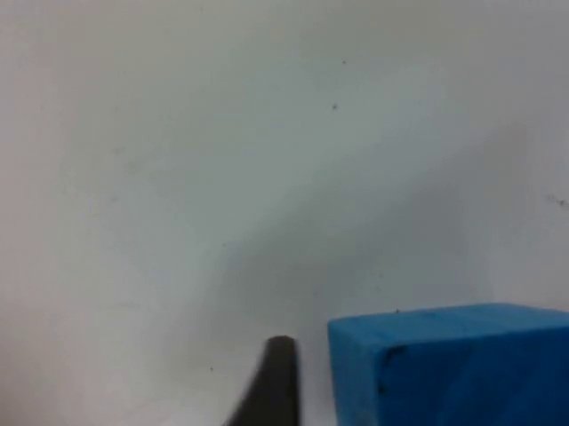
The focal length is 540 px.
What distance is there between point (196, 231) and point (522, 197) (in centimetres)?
9.6

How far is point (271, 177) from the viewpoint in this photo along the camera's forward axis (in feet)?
0.50

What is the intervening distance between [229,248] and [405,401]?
6.2cm

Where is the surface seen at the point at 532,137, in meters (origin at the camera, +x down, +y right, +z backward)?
(-0.027, 0.074, -0.163)

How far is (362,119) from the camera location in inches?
6.19

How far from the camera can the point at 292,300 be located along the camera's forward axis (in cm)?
15.1

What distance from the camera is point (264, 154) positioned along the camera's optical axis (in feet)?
0.50

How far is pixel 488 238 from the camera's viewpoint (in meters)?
0.16

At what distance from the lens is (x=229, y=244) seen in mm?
150

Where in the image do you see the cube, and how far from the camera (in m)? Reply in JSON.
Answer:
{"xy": [448, 364], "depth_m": 0.117}

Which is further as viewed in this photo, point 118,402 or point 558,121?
point 558,121

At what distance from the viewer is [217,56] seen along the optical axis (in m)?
0.15

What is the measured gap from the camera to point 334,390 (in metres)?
0.16

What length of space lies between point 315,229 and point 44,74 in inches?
3.34

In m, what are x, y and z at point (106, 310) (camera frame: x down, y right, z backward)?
(0.022, -0.047, -0.145)

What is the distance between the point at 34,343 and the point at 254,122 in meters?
0.08
